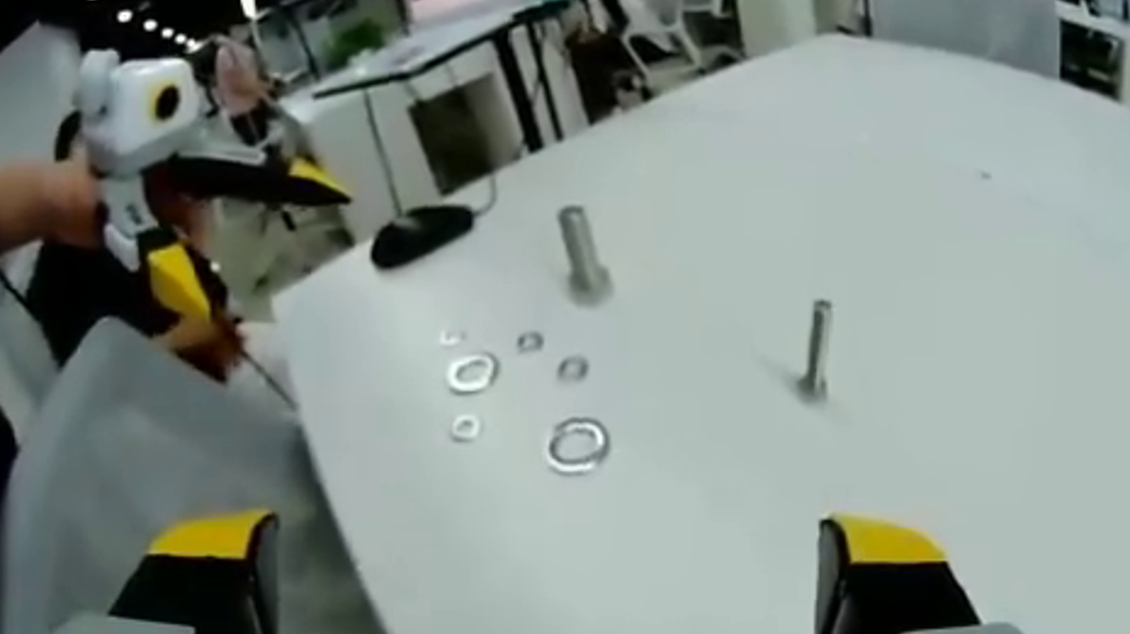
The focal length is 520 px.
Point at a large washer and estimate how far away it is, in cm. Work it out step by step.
Pixel: (579, 443)
Opposite edges: (547, 446), (608, 446)
Span in pixels = 608 − 547 = 61 px
Physical span ≈ 3.3 cm
Depth = focal length × physical span ÷ span in pixels = 520 × 3.3 ÷ 61 = 28.1 cm
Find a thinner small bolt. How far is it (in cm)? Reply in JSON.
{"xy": [817, 348], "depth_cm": 22.8}
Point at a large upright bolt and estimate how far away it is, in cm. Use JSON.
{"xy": [584, 251], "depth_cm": 34.6}
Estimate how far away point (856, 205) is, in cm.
36.8
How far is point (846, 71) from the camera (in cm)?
65.3
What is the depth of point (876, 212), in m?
0.35
